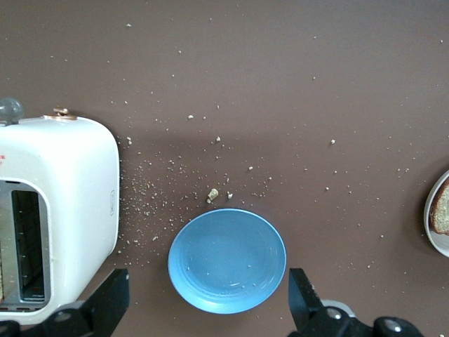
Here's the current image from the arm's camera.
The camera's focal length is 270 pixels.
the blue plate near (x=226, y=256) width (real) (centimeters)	20
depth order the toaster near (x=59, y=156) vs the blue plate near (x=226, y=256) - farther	blue plate
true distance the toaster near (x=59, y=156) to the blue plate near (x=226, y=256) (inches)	12
